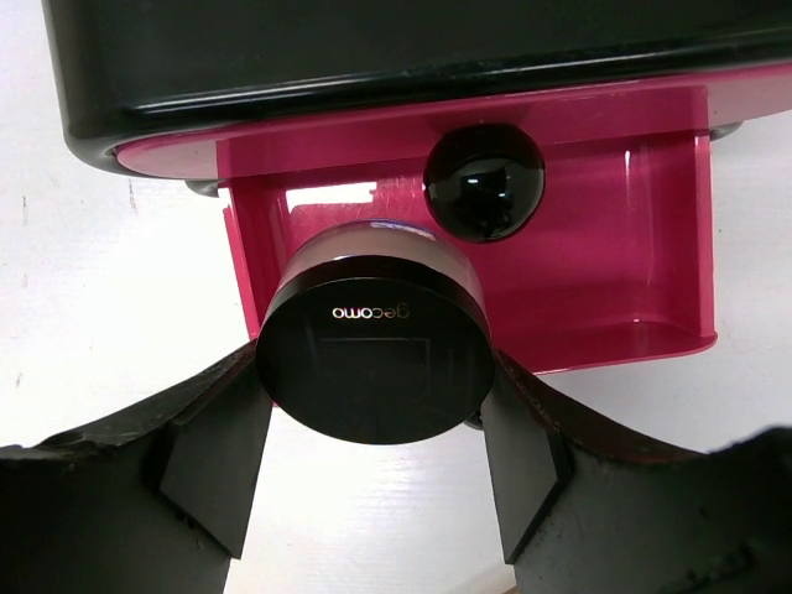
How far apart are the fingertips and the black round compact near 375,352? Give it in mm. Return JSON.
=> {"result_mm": 31}
